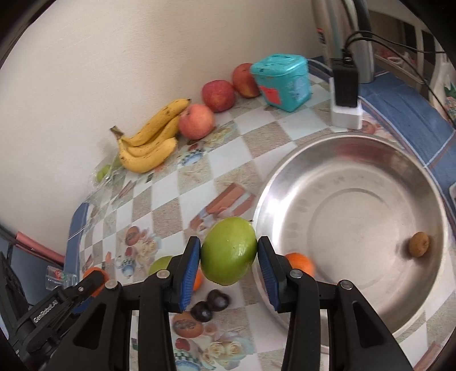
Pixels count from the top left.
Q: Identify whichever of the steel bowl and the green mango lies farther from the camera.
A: The steel bowl
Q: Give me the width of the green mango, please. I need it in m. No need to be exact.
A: Around 0.04 meters
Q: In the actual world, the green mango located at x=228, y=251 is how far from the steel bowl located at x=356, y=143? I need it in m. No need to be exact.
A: Around 0.19 meters
